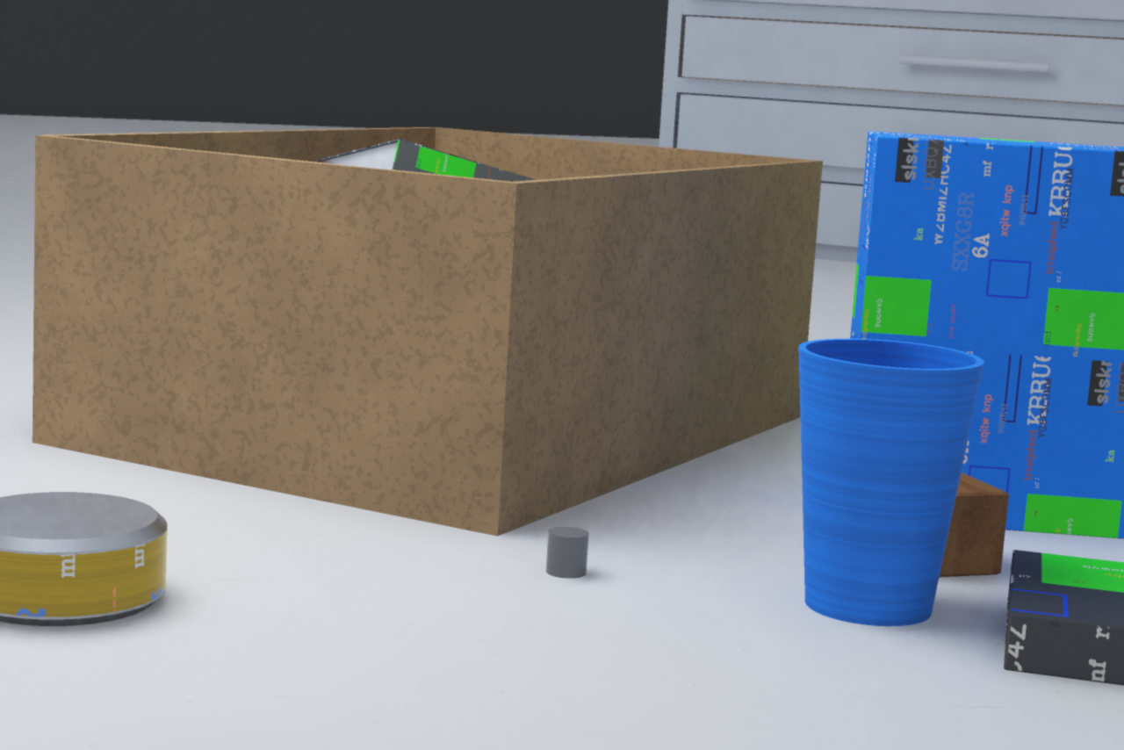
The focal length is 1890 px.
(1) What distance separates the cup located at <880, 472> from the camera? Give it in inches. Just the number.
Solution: 30.9
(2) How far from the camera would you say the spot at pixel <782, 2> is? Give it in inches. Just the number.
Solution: 87.1
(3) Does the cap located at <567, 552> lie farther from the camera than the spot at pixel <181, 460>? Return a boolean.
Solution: False
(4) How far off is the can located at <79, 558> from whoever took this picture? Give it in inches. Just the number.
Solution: 28.9
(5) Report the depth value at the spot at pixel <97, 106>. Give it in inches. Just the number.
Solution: 171.7
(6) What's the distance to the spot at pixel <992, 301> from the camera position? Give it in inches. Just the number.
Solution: 38.0
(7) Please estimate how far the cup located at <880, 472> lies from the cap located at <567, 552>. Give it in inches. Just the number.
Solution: 5.8
